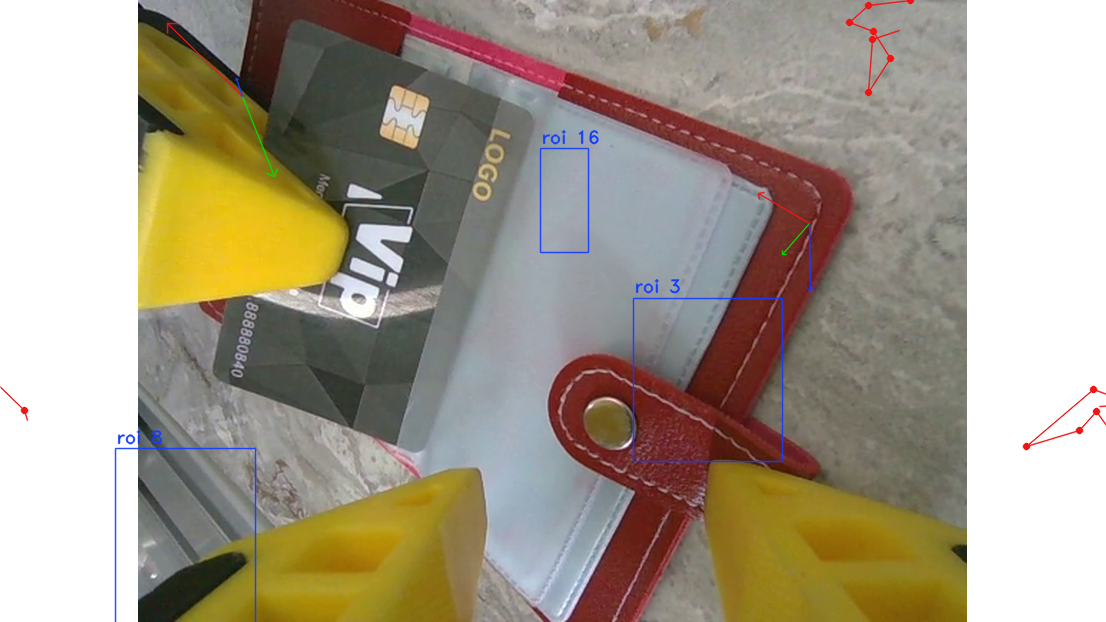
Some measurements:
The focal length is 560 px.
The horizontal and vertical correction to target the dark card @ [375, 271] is 0.048 m left and 0.021 m up.
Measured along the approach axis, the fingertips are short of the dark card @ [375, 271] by 0.041 m.
